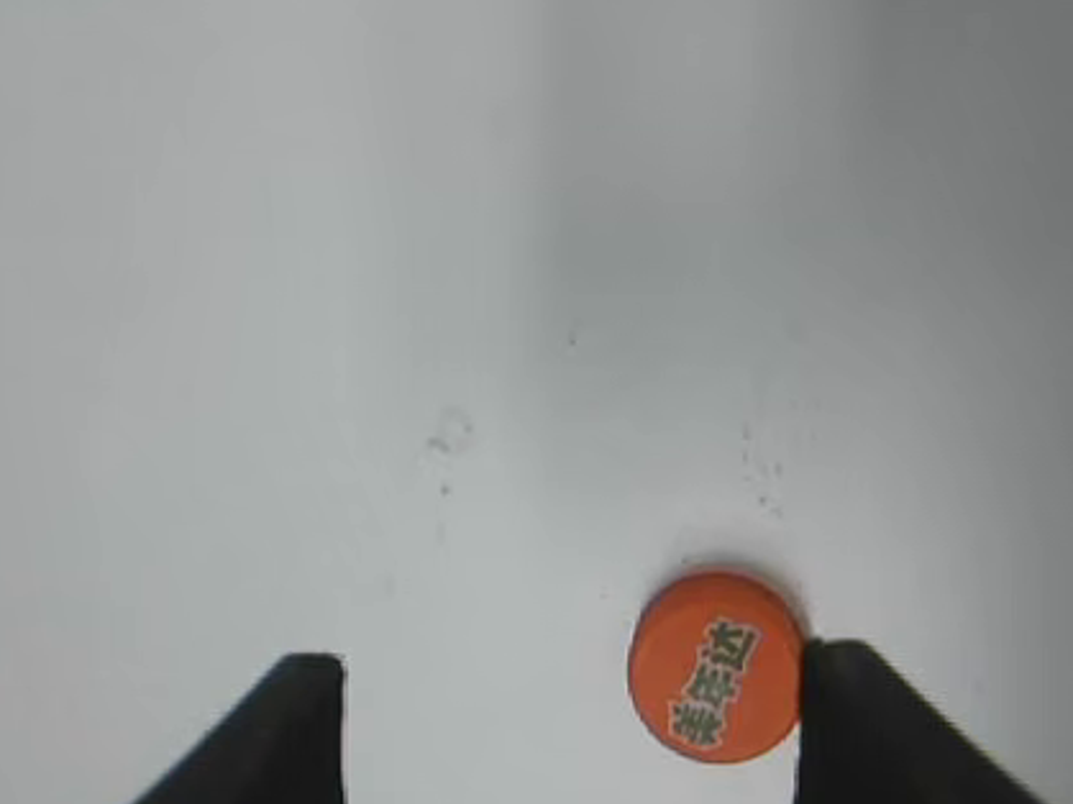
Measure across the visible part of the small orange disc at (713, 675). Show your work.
True size ≈ 3.3 cm
Edge pixels: (706, 761), (724, 567)
Apparent size = √((724 - 706)² + (761 - 567)²) = 195 px
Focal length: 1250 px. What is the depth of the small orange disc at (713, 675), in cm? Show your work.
Depth = focal length · true size / apparent size = 1250 · 3.3 / 195 = 21.2 cm
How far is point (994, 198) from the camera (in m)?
0.186
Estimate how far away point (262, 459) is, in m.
0.222
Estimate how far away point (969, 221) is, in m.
0.188
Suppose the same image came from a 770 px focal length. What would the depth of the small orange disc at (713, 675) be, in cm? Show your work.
Depth = focal length · true size / apparent size = 770 · 3.3 / 195 = 13.0 cm
